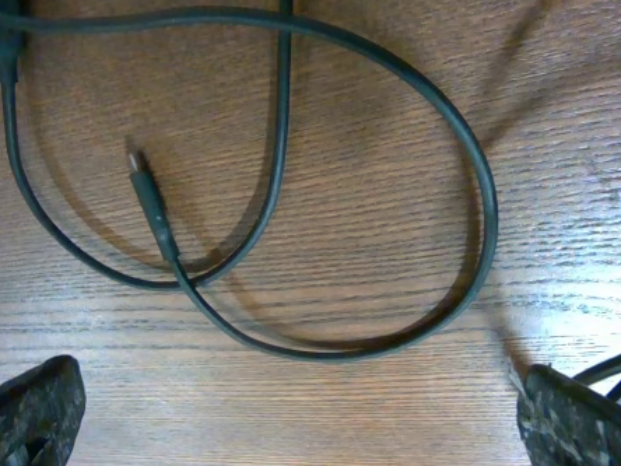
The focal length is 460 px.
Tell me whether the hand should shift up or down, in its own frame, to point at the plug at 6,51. Up
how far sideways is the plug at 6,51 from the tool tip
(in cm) Left 10.5 cm
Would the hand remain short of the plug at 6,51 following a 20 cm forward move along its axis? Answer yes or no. No
